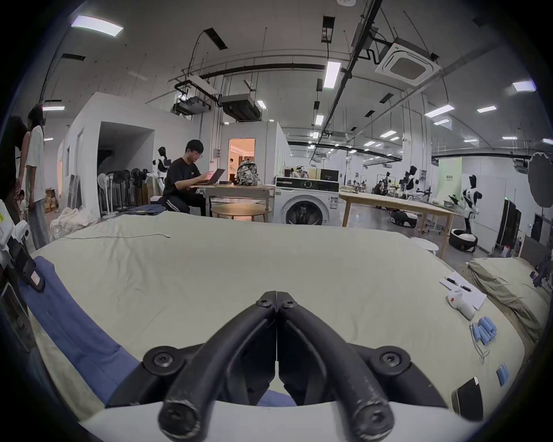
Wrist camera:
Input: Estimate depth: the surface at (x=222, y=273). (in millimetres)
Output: It's 459 millimetres away.
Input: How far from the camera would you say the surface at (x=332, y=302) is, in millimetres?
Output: Somewhere near 362 millimetres.
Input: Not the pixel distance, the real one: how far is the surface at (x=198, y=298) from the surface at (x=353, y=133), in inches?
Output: Around 391.1 inches, point to point.
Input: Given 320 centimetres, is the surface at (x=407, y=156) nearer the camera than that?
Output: No.
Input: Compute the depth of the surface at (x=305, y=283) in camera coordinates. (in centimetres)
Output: 43.9 centimetres.
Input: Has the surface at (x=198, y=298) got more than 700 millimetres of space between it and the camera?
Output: No.
